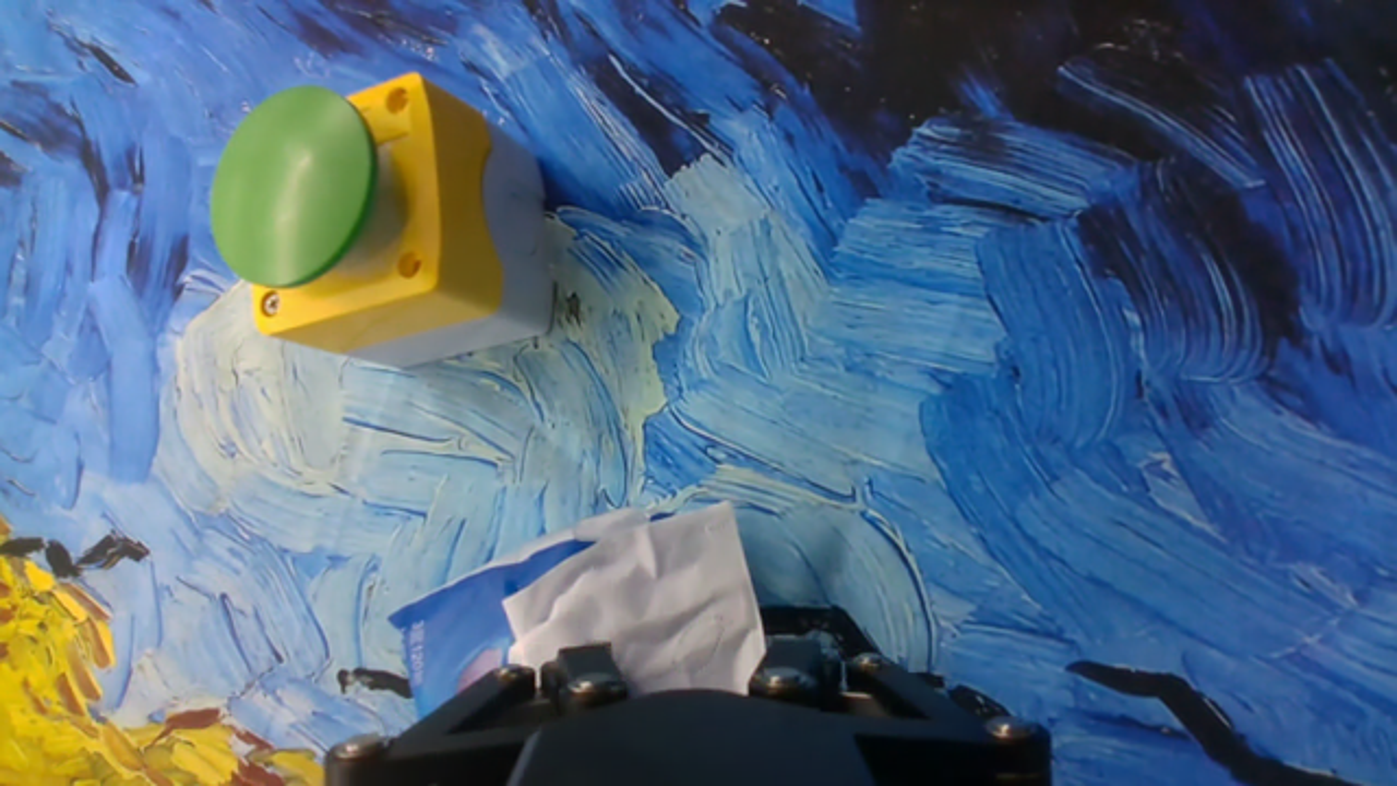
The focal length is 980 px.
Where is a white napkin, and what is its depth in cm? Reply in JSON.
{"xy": [651, 592], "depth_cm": 24.2}
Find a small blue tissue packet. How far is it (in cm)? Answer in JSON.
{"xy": [452, 623], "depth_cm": 27.7}
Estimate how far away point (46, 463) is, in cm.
42.6
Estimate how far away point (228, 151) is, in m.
0.291
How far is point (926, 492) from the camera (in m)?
0.280
